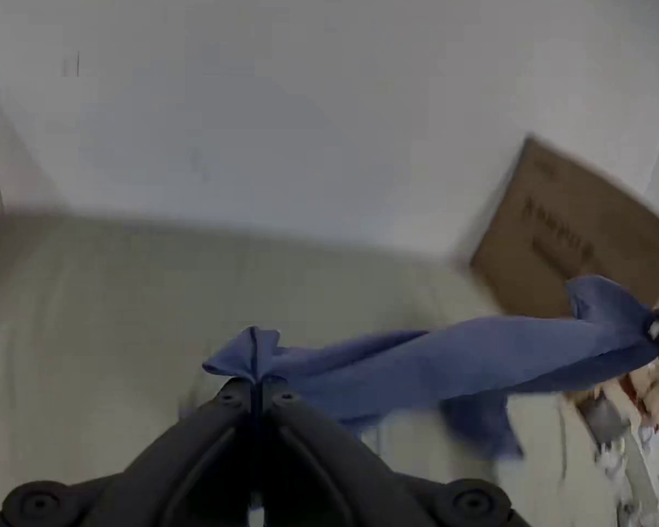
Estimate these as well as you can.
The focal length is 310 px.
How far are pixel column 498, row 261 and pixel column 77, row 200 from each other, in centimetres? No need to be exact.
About 125 cm apart.
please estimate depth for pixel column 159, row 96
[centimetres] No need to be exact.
That's 53 cm.
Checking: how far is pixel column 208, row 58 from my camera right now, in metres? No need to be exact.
Roughly 0.51 m from the viewpoint.
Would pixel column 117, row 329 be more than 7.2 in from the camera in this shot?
Yes
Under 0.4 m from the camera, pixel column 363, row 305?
No
